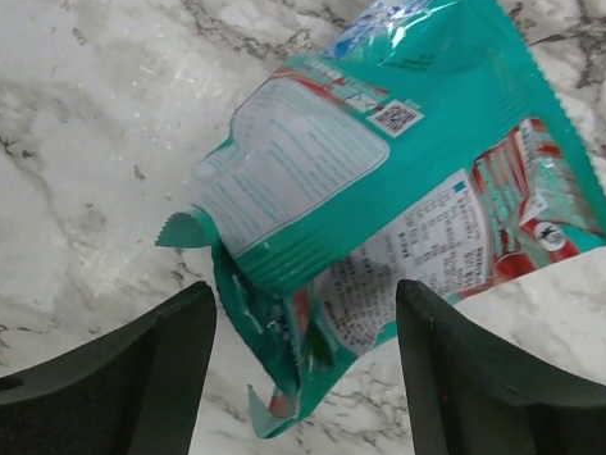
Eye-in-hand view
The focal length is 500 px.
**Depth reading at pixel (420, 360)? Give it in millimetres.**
around 111 millimetres

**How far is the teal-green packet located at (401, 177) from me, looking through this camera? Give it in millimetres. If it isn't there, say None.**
around 141 millimetres

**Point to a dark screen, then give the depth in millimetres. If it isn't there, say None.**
None

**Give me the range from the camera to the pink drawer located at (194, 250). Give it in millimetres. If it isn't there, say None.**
None

